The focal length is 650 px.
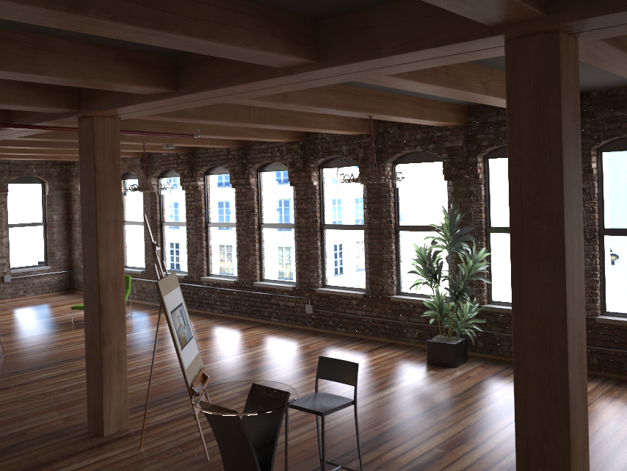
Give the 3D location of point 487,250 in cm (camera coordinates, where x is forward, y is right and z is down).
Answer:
(855, 226, 19)

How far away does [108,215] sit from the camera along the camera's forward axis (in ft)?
20.6

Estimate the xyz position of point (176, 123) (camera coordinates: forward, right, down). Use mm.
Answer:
(8663, -1846, -1504)

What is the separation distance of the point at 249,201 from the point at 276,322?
219cm

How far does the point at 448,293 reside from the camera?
8533 millimetres

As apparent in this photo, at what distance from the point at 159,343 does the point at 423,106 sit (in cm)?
547

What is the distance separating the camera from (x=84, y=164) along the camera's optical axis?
20.6 ft

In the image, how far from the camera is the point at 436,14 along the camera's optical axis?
11.7 ft

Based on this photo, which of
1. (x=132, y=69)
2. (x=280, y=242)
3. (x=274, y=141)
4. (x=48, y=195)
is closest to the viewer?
(x=132, y=69)

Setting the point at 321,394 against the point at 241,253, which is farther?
the point at 241,253

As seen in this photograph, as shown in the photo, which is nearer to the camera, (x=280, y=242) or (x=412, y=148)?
(x=412, y=148)

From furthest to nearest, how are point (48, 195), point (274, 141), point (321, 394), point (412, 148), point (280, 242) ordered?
point (48, 195) → point (280, 242) → point (274, 141) → point (412, 148) → point (321, 394)

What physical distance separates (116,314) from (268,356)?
328cm

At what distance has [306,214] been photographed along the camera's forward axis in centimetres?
1081

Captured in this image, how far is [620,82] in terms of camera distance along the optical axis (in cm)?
711

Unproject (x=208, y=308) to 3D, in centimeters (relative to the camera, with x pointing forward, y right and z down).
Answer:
(1260, -202, 139)

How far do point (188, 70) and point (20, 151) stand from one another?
306 inches

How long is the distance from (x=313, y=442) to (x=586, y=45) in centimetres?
409

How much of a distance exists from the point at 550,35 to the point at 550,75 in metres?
0.20

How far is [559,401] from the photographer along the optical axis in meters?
3.42

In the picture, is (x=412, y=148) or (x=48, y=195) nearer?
(x=412, y=148)

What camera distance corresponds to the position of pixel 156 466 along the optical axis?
5630 millimetres

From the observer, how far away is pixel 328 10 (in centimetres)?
386
